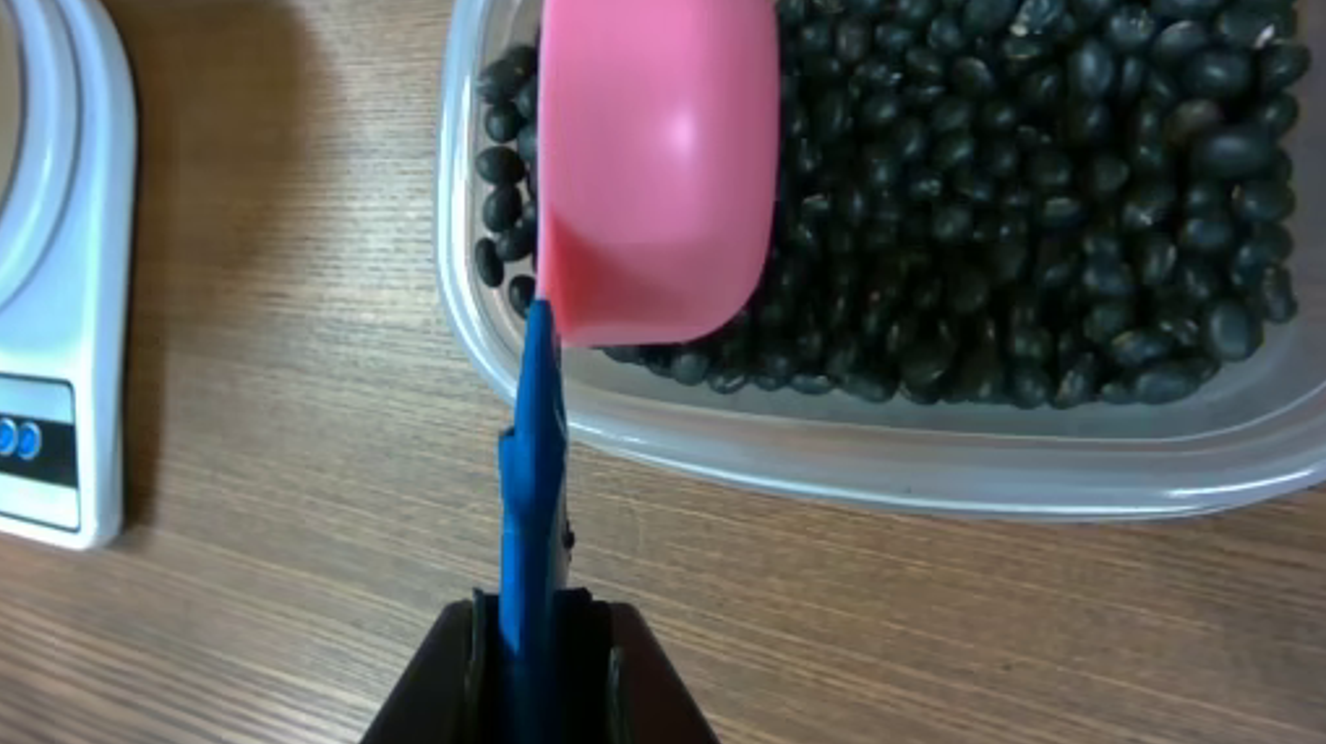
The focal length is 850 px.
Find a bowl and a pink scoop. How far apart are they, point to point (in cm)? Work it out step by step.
Bowl: pixel (1282, 424), depth ≈ 11.7 cm
Pink scoop: pixel (656, 50), depth ≈ 12.1 cm
Difference in the image plane ≈ 10.2 cm
Depth difference = 12.1 - 11.7 = 0.4 cm
Straight-line distance = √(difference in the image plane² + depth difference²) = √(10.2² + 0.4²) = 10.2 cm
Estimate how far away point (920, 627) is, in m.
0.197
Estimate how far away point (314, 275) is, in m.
0.278
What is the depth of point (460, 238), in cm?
16.6
